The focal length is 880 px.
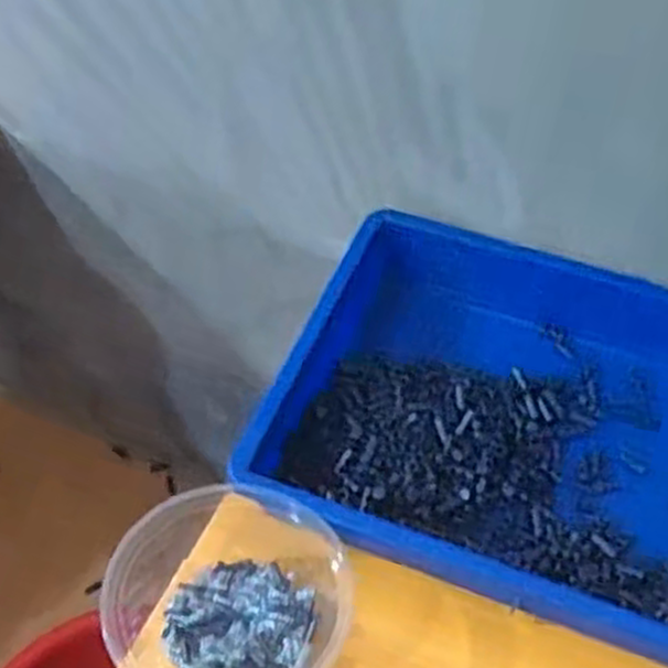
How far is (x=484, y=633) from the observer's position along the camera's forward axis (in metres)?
0.51

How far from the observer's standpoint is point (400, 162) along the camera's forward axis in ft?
2.11

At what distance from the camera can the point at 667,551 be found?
1.739 ft

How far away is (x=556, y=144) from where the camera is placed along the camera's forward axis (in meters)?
0.59

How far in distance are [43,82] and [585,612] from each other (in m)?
0.61

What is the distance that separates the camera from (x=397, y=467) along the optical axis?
556mm

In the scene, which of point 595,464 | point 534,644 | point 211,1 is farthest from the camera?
point 211,1

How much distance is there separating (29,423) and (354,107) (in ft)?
2.50

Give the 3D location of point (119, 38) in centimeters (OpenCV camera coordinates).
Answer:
(-16.3, -21.9, 70.5)

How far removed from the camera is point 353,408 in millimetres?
583

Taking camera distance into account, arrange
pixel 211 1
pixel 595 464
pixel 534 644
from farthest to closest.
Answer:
pixel 211 1, pixel 595 464, pixel 534 644

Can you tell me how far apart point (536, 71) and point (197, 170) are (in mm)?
321

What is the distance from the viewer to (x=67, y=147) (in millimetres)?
832

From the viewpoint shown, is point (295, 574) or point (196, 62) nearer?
point (295, 574)

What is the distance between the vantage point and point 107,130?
0.80m

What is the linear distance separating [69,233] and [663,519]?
652 mm

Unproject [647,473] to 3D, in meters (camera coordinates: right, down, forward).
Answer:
(0.203, 0.092, 0.569)

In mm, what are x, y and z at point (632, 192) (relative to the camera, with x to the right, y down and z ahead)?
(192, -88, 597)

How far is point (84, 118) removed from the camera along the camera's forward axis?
0.80 meters

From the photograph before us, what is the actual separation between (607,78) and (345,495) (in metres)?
0.29

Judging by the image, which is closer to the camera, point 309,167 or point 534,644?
point 534,644

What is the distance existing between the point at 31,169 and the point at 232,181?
23.5 centimetres

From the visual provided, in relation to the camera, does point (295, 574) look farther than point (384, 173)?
No
